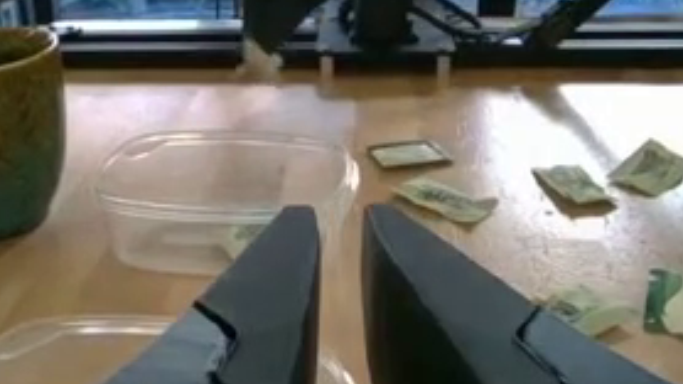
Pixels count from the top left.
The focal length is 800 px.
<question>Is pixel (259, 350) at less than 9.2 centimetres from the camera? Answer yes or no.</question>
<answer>Yes</answer>
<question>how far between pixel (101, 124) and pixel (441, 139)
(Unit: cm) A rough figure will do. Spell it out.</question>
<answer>Twenty-seven centimetres</answer>
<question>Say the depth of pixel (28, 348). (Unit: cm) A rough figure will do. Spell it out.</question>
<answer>Thirty-two centimetres</answer>
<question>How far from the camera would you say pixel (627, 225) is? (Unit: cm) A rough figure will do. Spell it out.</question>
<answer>Forty-nine centimetres</answer>
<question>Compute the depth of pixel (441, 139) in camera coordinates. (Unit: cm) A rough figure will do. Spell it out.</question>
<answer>Sixty-one centimetres</answer>
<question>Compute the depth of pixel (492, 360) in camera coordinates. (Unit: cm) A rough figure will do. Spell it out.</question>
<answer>Seven centimetres</answer>
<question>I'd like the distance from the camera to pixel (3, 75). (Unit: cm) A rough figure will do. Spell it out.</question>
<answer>Forty-one centimetres</answer>
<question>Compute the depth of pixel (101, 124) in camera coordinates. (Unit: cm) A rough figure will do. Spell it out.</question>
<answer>Sixty-three centimetres</answer>
